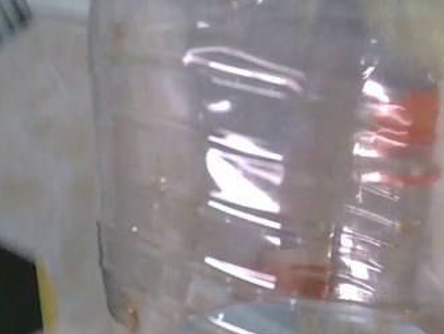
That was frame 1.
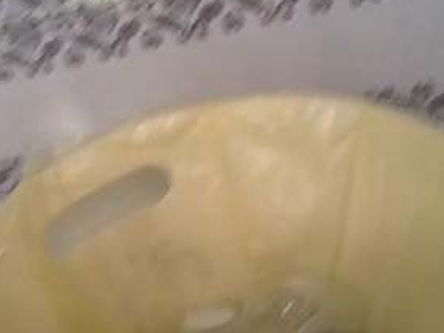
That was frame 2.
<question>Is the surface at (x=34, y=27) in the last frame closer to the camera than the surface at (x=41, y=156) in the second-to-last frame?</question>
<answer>yes</answer>
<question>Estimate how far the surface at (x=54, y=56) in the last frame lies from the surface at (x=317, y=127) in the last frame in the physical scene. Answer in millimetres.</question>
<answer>218</answer>
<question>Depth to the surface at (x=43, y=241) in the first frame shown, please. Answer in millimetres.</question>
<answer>501</answer>
